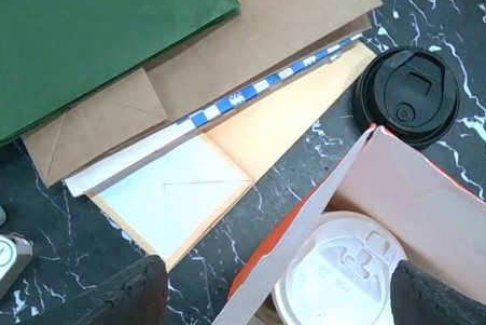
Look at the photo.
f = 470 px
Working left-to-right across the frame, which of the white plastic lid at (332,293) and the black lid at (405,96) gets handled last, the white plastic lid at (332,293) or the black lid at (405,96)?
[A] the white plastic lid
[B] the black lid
B
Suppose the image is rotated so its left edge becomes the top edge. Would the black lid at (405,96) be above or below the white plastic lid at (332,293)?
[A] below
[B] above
A
